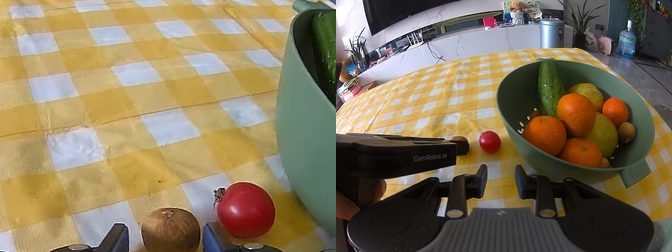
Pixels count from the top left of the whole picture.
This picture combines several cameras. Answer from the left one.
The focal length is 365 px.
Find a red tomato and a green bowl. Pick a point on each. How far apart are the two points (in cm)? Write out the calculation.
Red tomato: pixel (245, 209), depth ≈ 18.0 cm
Green bowl: pixel (326, 170), depth ≈ 16.6 cm
Difference across the image ≈ 4.3 cm
Depth difference = 18.0 - 16.6 = 1.4 cm
Distance = sqrt(difference across the image^2 + depth difference^2) = sqrt(4.3^2 + 1.4^2) = 4.5 cm
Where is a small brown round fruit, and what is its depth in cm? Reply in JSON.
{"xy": [169, 234], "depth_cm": 16.1}
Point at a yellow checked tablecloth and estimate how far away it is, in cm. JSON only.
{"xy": [18, 92], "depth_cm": 23.0}
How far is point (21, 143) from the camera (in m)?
0.202
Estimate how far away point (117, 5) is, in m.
0.336
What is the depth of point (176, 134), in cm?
23.2
